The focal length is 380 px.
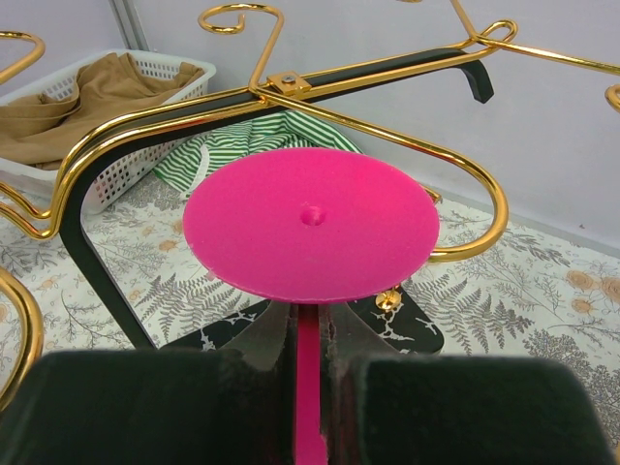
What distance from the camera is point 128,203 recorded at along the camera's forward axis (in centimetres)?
56.1

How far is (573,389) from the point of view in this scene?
3.2 cm

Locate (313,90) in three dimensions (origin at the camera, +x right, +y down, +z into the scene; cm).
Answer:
(0.0, -7.4, 19.0)

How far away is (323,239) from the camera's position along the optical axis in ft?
0.35

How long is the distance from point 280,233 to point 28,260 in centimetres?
52.7

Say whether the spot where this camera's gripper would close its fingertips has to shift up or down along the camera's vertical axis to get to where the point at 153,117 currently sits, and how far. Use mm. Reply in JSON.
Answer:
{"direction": "up", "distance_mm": 72}

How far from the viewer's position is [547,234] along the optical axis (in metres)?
0.49

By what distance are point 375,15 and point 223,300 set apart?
39.9 centimetres

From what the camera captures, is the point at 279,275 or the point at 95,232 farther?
the point at 95,232

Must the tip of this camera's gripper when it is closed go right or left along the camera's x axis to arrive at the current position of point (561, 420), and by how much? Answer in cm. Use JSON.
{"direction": "right", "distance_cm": 2.1}

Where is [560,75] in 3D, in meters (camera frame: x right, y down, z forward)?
(0.269, -0.176, 0.408)

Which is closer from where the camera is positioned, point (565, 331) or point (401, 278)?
point (401, 278)

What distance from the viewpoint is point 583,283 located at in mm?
439

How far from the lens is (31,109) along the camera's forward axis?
57.9cm

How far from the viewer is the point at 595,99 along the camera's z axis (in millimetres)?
404

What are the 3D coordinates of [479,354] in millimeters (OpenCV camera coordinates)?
(164, 116, 374)

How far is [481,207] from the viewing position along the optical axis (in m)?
0.54

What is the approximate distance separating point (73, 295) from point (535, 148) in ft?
1.95

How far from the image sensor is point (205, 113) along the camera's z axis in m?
0.17

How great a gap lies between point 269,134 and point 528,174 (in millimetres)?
400

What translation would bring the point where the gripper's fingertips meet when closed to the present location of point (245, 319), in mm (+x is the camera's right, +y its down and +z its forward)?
(-71, 69, 252)

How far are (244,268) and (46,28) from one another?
76.3 centimetres

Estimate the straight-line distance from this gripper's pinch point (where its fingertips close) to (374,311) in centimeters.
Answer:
26.5

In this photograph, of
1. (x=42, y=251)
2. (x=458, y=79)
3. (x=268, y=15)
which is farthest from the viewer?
(x=268, y=15)

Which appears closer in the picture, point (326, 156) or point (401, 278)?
point (401, 278)

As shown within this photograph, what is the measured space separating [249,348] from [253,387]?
3.2 centimetres

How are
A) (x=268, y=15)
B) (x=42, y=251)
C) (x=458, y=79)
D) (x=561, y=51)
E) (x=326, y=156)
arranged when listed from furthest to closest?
(x=268, y=15)
(x=42, y=251)
(x=458, y=79)
(x=561, y=51)
(x=326, y=156)
